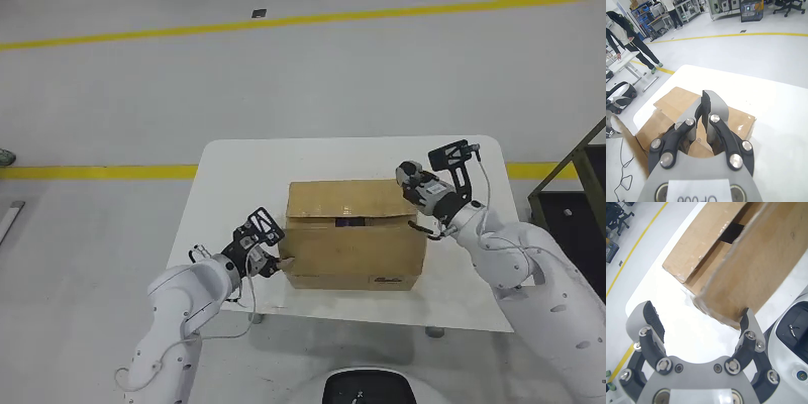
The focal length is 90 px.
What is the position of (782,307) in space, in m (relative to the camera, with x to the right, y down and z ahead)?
(0.224, 0.012, 0.276)

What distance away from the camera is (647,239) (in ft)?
5.09

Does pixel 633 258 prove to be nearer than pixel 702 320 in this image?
No

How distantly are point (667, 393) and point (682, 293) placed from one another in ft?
1.19

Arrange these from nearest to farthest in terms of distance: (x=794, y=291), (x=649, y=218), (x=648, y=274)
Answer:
(x=794, y=291) → (x=648, y=274) → (x=649, y=218)

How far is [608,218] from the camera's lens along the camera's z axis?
1598 millimetres

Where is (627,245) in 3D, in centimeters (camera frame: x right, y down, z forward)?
(-172.5, -125.4, 175.9)

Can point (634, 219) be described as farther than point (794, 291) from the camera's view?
Yes

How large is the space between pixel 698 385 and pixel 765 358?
0.203 feet

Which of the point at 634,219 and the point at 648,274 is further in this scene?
the point at 634,219

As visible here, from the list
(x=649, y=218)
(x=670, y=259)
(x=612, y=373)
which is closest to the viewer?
(x=670, y=259)

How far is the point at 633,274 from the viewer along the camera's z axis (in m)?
1.50

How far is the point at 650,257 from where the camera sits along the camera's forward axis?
1418 millimetres

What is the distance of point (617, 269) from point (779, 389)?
10.193 feet

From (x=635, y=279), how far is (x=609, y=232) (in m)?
2.04

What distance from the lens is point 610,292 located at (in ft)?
5.47

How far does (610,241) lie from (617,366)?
2627 millimetres

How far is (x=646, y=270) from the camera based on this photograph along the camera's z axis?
139.8cm

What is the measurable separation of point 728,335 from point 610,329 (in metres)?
2.25

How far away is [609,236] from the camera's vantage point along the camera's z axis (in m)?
2.13

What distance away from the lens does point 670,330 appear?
38.0 centimetres

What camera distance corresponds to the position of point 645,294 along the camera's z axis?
1.513ft

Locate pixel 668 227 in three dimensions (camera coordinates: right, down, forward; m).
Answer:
(-0.639, -1.257, 1.423)
